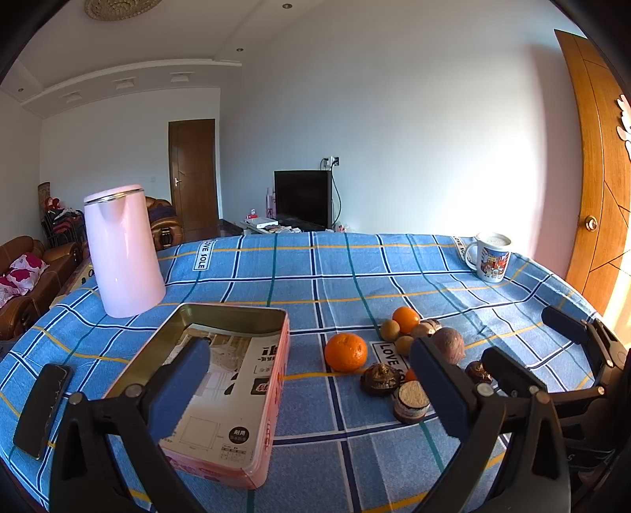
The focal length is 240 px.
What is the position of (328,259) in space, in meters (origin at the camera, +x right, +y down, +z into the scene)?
(0.040, -0.023, 0.494)

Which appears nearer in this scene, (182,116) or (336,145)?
(336,145)

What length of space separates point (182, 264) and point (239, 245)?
134 mm

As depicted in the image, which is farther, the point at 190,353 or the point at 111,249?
the point at 111,249

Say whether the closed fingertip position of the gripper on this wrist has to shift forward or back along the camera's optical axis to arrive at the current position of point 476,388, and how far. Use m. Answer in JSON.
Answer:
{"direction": "back", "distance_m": 0.070}

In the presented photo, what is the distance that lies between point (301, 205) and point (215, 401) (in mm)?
1883

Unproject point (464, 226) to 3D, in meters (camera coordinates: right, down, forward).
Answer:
(0.866, -0.242, 1.123)

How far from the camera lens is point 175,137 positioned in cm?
328.1

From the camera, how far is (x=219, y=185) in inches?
162.53

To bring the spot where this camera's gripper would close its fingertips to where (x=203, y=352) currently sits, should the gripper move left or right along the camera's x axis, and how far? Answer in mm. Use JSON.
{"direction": "left", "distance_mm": 47}

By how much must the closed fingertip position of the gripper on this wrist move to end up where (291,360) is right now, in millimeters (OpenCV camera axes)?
(-20, 71, 138)

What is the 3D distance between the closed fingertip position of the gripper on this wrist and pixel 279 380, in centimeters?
11.2

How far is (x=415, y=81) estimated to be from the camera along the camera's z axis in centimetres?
102.2

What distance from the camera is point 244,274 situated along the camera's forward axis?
0.46 metres

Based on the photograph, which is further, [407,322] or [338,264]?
[338,264]

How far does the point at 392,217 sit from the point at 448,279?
1133 millimetres

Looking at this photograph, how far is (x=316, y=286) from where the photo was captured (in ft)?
1.44

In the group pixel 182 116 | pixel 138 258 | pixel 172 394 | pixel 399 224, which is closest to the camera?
pixel 172 394

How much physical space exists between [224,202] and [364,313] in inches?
167.54

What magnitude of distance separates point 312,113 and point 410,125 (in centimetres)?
99.3

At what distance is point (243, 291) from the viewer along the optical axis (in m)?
0.42

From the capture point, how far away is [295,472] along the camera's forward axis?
14.2 centimetres

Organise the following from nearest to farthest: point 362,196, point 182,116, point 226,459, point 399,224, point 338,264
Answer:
point 226,459 → point 338,264 → point 399,224 → point 362,196 → point 182,116

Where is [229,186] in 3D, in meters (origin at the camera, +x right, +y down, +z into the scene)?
(-1.329, -1.414, 3.734)

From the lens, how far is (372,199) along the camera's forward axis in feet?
5.24

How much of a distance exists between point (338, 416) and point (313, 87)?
2287mm

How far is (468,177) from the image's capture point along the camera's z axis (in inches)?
40.18
